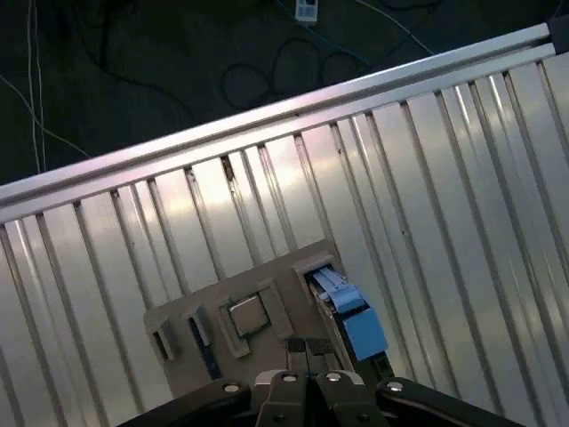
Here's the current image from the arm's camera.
Input: What's the range from the camera to the point at [218, 401]? (in centimeters)
Output: 9.7 centimeters.
Input: Say which is more distant from the camera: the point at [310, 343] or the point at [80, 274].
Output: The point at [80, 274].
Input: The point at [544, 307] — depth? (in centimeters)
Output: 37.8 centimeters.
Input: the depth at the point at [39, 104]? (in centimeters)
Output: 118.6 centimeters.
Input: What's the depth to the point at [26, 320]? (in centimeters)
Output: 35.7 centimeters.
Input: Under 90 centimeters from the camera, the point at [250, 249]? (Y/N)
Output: Y.
